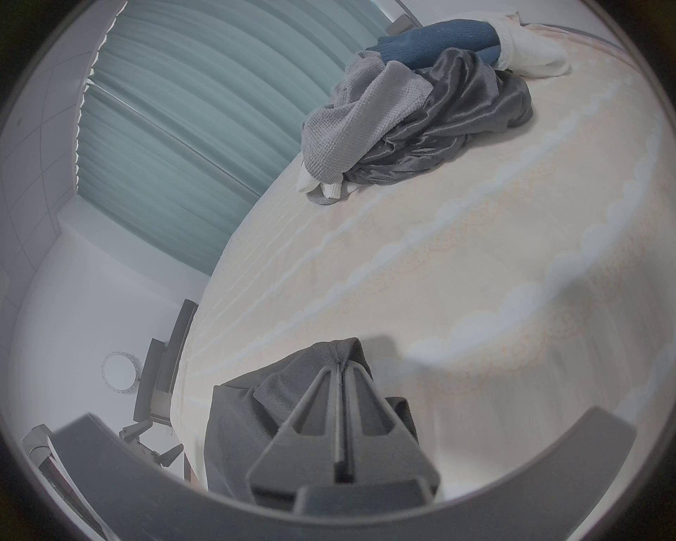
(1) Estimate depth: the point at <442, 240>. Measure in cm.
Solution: 11.0
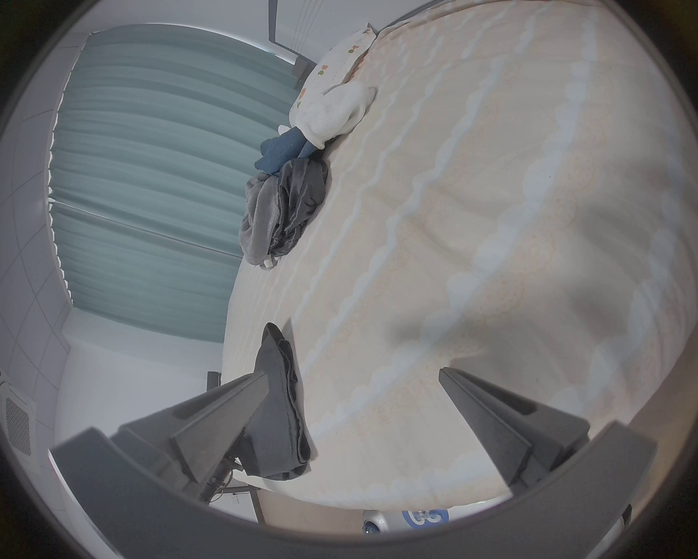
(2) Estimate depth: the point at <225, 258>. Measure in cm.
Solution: 170.7
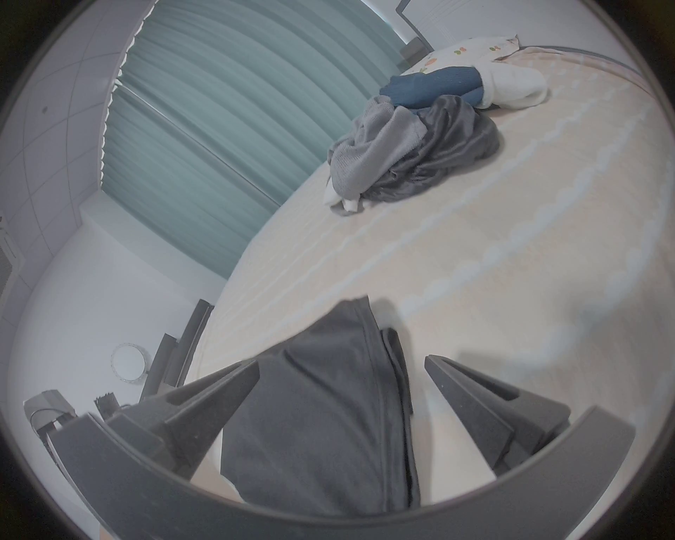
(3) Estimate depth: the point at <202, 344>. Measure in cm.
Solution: 81.8
